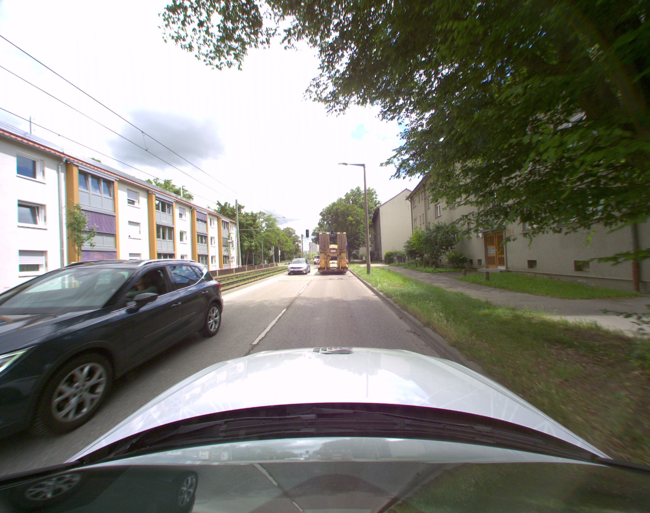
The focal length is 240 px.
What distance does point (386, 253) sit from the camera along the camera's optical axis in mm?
35755

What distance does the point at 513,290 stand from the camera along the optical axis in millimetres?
8299

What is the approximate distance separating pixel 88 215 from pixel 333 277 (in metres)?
17.1

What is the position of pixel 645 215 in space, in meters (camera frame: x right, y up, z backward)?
(2.55, 0.32, -1.96)

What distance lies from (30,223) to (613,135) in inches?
881

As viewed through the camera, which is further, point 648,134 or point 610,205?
point 610,205

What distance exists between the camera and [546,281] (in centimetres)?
872

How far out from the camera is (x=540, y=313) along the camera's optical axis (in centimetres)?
495

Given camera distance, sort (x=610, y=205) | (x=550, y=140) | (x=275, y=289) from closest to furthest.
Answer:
(x=550, y=140), (x=610, y=205), (x=275, y=289)

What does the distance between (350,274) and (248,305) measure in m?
12.9

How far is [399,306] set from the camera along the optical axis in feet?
21.6

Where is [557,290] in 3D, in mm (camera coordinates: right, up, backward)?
(7031, -1067, -7495)

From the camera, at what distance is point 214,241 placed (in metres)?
34.5

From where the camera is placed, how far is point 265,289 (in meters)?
11.7

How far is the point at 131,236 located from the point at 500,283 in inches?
1016

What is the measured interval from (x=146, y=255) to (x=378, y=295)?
22149mm

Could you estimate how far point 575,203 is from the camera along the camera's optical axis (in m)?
3.02

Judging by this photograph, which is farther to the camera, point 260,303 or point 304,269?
point 304,269

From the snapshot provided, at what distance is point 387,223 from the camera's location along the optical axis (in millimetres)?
41872

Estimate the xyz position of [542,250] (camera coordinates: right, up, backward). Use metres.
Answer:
(8.99, 0.20, -10.28)

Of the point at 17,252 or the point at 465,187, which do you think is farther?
the point at 17,252

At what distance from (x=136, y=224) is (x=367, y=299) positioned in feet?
73.5

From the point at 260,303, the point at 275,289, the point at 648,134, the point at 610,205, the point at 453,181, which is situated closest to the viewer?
the point at 648,134
